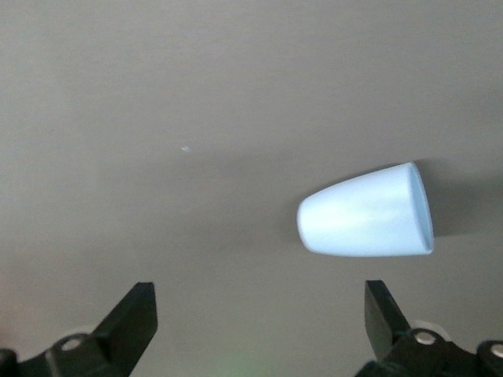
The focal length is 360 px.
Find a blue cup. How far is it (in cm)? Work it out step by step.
Location: (366, 214)
Edges: (355, 177), (371, 256)
Size in the image = √((371 − 355)² + (256 − 177)²) = 81 px
Actual size ≈ 7.1 cm
Distance = focal length × actual size / size in the image = 360 × 7.1 / 81 = 31.6 cm
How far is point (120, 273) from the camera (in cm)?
50.0
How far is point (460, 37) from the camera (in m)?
0.284
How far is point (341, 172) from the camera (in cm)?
35.4
